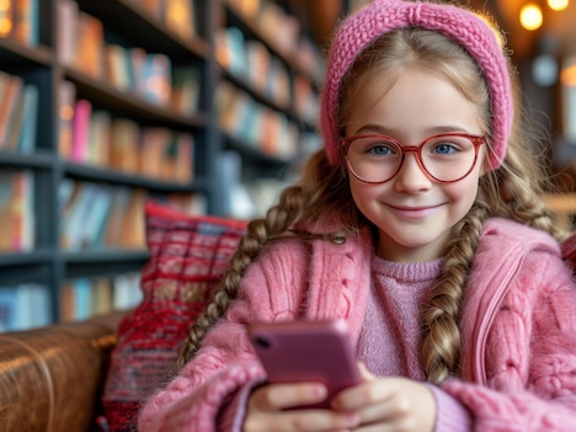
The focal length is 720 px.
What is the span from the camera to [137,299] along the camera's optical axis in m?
3.30

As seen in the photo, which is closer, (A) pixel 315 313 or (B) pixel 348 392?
(B) pixel 348 392

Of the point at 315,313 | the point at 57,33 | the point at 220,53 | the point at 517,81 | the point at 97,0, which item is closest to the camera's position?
the point at 315,313

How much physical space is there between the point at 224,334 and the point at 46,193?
1440 millimetres

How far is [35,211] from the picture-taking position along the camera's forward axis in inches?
93.0

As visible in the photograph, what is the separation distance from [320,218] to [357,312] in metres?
0.20

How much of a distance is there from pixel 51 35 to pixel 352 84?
152cm

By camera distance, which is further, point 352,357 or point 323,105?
point 323,105

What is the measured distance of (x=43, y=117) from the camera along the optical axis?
7.65ft

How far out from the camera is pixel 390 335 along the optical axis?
1.15 m

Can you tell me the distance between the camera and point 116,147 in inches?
119

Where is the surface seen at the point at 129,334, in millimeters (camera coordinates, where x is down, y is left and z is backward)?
(219, 293, -1346)

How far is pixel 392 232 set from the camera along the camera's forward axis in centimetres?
110

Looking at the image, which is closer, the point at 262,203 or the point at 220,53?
the point at 220,53

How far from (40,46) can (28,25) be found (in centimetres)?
7

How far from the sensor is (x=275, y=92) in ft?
15.8

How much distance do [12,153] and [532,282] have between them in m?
1.67

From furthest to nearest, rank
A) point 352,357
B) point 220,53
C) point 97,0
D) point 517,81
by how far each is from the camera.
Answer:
1. point 220,53
2. point 97,0
3. point 517,81
4. point 352,357

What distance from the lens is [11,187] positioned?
2286mm

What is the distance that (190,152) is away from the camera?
3.59 meters

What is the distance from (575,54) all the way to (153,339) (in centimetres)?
716

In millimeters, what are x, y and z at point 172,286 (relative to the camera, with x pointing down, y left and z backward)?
(131, 214, -1351)

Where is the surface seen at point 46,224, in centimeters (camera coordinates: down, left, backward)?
(3, 78, -236)
